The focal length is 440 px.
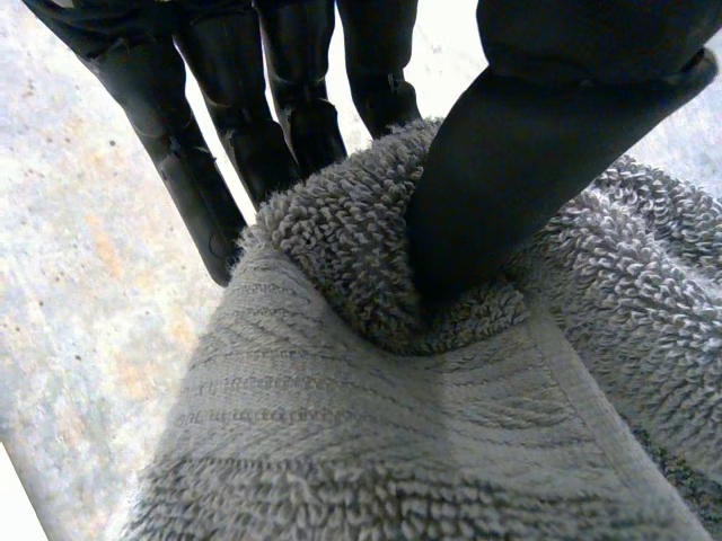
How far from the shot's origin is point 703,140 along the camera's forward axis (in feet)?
2.63

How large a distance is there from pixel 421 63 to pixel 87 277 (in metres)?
0.63

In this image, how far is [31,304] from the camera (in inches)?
24.64

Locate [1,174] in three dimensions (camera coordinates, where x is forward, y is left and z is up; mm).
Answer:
(645, 529, 147)

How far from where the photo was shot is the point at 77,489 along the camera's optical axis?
0.60 meters

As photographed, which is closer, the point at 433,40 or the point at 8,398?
the point at 8,398

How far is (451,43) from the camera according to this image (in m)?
0.75

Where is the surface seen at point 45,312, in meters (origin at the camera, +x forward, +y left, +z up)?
(0.627, 0.452, -0.055)

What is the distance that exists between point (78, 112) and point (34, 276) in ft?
0.85

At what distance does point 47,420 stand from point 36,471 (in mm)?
67

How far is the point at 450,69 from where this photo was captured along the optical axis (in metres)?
0.75

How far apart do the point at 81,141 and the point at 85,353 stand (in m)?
0.32

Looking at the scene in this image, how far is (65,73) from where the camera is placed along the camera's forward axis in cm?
67.7

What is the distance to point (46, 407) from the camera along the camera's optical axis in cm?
61.1

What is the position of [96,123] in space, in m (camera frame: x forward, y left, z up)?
(0.673, 0.407, 0.232)

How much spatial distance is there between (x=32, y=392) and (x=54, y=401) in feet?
0.11

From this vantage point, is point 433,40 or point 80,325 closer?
point 80,325

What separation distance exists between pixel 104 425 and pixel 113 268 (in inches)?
8.78

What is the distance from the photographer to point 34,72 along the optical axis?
670mm

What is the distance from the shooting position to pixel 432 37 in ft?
2.45
